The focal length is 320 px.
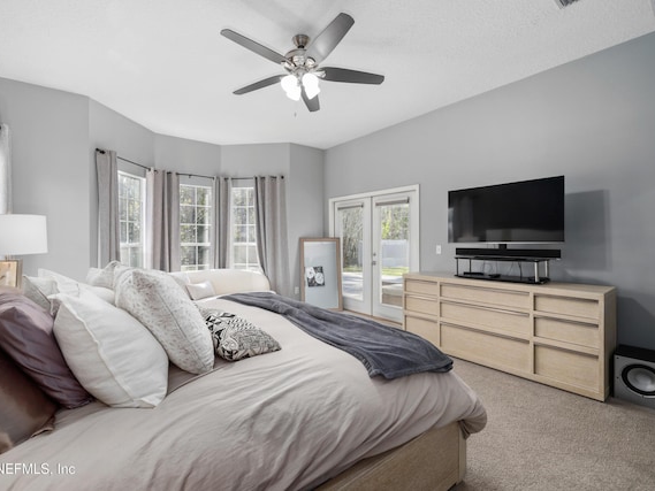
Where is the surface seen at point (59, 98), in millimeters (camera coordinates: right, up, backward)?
(-2822, 1548, -3271)

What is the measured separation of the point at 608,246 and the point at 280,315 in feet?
9.14

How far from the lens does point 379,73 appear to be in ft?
10.1

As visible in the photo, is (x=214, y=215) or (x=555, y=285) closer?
(x=555, y=285)

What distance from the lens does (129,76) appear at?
9.94 feet

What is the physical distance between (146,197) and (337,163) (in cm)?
297

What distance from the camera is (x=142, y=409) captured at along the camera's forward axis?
1.02 m

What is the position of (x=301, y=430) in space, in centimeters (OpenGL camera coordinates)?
(-9, -62, -106)

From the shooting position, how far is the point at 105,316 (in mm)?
1079

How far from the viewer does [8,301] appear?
104cm

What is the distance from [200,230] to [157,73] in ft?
8.41

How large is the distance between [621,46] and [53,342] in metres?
4.18

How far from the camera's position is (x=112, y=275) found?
2114 millimetres

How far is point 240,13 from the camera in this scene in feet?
7.26

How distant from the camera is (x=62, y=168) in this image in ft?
10.8

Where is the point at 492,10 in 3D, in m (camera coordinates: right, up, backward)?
(1.14, 1.63, -2.26)

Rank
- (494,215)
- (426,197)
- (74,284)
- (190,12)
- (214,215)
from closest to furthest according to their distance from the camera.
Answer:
(74,284)
(190,12)
(494,215)
(426,197)
(214,215)

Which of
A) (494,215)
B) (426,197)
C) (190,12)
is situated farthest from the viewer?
(426,197)

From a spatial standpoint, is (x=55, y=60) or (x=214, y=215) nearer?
(x=55, y=60)

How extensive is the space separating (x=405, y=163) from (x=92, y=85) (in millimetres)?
3689

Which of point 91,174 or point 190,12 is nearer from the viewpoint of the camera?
point 190,12

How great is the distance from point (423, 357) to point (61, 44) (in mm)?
3506

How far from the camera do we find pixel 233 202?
17.2 feet
